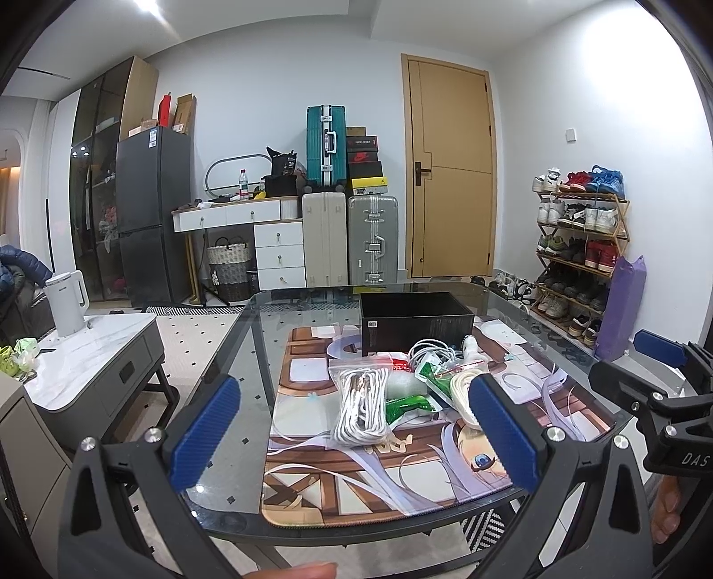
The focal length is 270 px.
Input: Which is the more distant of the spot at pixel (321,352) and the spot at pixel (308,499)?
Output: the spot at pixel (321,352)
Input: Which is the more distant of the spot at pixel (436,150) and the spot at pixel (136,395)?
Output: the spot at pixel (436,150)
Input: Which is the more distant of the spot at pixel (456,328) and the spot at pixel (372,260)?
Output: the spot at pixel (372,260)
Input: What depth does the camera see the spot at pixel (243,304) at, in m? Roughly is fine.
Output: 1.93 m
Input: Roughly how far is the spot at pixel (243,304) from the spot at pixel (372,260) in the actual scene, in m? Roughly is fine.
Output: 1.00 m
